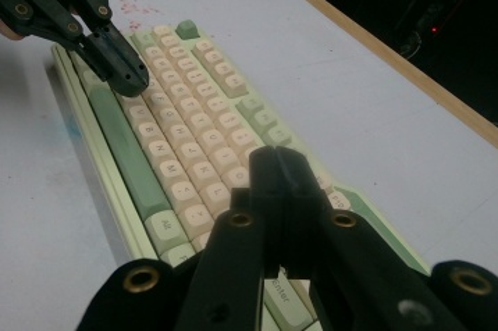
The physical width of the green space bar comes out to 1.6 centimeters.
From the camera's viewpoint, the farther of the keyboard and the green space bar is the keyboard.
